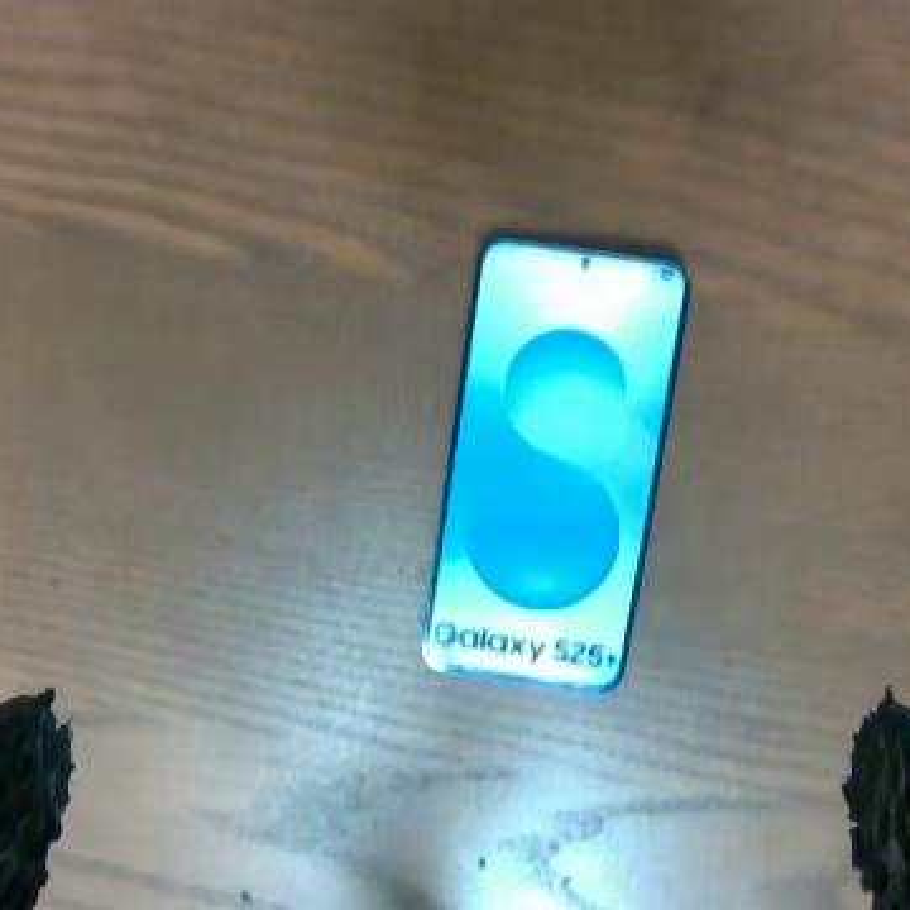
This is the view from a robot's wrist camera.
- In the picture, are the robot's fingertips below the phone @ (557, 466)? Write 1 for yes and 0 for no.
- 1
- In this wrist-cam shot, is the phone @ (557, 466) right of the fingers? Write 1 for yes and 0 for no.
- 1
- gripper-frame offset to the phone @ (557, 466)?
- right: 3.4 cm, down: 6.1 cm, forward: 19.2 cm
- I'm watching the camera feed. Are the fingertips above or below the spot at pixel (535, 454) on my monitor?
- below
